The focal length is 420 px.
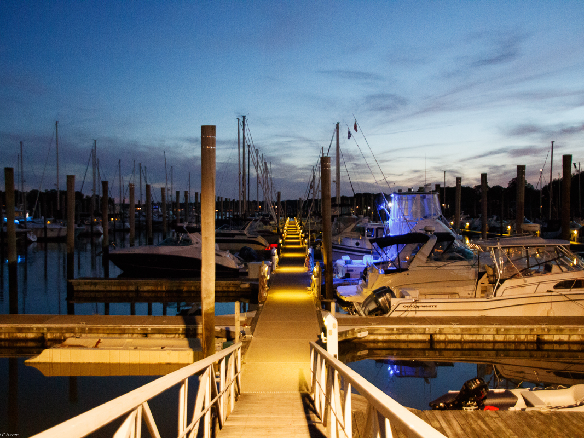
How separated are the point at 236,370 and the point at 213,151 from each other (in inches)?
163

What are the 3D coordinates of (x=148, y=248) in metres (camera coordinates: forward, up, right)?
(25.03, -1.75, -8.59)

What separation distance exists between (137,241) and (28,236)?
1317 centimetres

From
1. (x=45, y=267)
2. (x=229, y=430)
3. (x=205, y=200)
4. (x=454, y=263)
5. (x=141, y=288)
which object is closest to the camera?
(x=229, y=430)

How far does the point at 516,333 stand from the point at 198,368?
1111 centimetres

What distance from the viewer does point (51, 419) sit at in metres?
9.16

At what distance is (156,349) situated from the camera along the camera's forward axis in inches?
418

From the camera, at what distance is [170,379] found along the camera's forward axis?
2.67 meters

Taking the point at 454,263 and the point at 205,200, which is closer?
the point at 205,200

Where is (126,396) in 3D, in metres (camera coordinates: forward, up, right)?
(2.00, -0.85, -0.79)

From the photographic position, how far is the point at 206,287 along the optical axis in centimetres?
815

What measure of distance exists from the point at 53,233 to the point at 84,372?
54766 millimetres

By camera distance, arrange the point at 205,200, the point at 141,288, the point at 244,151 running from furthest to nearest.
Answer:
1. the point at 244,151
2. the point at 141,288
3. the point at 205,200

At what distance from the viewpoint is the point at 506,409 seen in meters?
7.57

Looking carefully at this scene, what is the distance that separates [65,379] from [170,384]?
9.80 m

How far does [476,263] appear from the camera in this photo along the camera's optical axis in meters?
15.1

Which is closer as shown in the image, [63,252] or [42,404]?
[42,404]

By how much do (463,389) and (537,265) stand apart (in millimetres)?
7936

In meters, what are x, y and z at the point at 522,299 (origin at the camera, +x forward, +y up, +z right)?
(12.90, -2.41, 6.91)

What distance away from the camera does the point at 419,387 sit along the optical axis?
422 inches

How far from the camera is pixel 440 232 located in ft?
59.4

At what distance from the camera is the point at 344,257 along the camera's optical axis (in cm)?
2219

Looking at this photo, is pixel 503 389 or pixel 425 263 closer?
pixel 503 389
